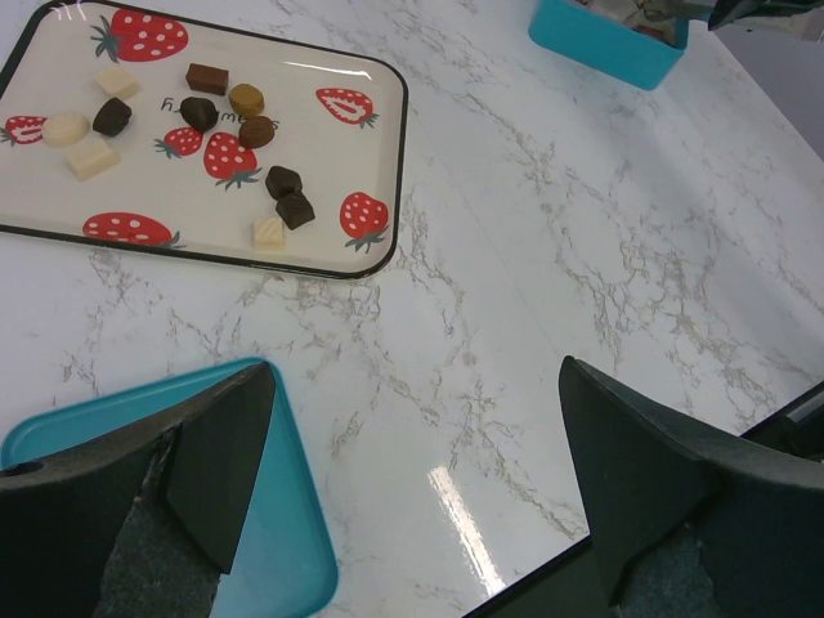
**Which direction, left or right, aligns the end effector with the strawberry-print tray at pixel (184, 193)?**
Should be left.

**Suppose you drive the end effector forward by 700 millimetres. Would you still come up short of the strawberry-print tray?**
no

